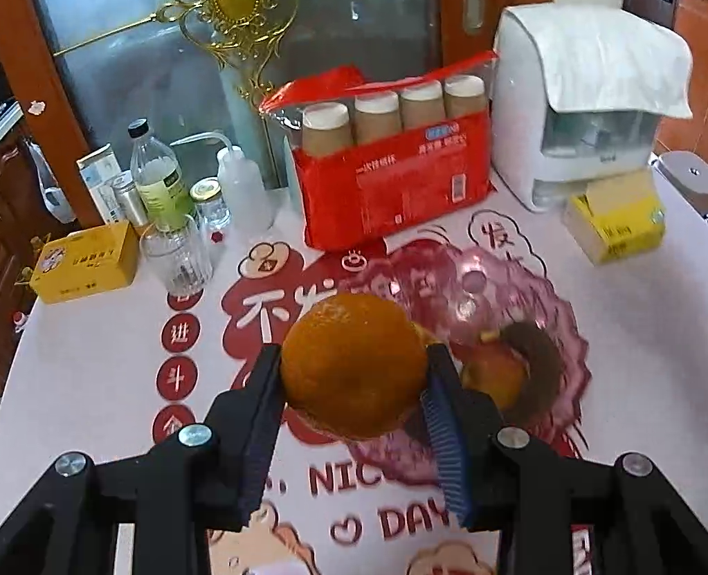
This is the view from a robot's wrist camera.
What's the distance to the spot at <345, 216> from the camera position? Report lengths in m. About 0.537 m.
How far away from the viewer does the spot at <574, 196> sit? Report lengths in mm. 544 mm.
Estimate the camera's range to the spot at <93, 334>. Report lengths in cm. The spot at <93, 334> sits about 52.2 cm away.
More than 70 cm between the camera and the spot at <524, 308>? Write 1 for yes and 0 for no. 0
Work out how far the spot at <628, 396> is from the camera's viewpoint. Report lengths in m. About 0.400 m from the camera.
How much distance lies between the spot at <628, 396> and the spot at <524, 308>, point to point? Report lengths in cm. About 16.6 cm apart.
